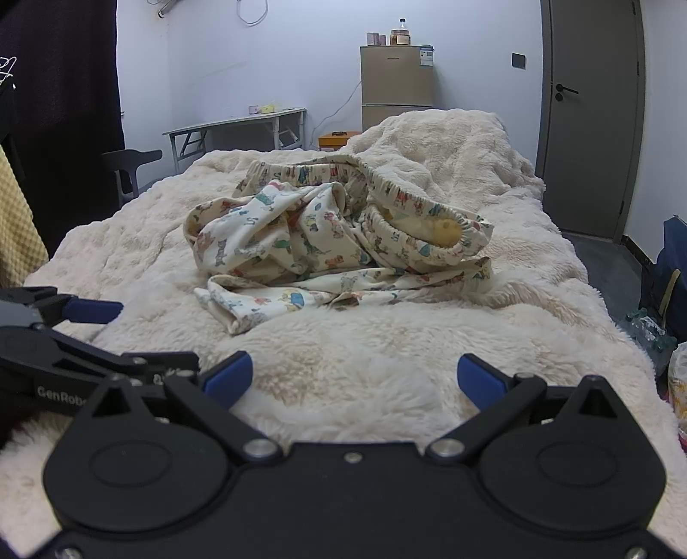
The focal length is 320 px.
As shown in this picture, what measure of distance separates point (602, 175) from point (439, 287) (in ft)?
6.752

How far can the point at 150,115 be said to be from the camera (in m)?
1.914

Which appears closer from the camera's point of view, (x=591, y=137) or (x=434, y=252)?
(x=434, y=252)

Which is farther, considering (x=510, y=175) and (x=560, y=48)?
(x=560, y=48)

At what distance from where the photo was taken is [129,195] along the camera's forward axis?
150.9 centimetres

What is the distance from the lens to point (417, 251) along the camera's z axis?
0.261 m

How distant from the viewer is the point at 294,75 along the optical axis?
1.816 metres

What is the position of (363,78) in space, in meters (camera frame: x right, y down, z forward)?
(0.050, -1.058, 1.418)

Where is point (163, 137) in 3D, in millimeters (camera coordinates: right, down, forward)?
(-1573, -1182, 2072)

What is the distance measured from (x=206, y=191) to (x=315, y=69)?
142.2 cm

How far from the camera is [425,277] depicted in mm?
278

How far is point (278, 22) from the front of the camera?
161.0 cm

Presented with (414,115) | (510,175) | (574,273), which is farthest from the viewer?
(414,115)

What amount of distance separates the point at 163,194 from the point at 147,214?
0.241 metres

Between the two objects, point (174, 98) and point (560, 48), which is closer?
point (560, 48)

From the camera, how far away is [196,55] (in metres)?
1.843

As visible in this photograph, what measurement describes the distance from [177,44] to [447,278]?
2.962 meters

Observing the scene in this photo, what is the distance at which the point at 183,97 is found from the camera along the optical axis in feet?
6.746

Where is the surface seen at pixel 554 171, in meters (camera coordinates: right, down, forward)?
(1.269, -0.695, 1.634)

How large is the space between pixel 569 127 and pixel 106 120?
302.1cm

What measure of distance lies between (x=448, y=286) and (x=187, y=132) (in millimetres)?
2357

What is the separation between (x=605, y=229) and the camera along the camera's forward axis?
1.681 meters

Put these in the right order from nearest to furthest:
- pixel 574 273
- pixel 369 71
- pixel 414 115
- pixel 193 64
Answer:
pixel 574 273 < pixel 414 115 < pixel 369 71 < pixel 193 64
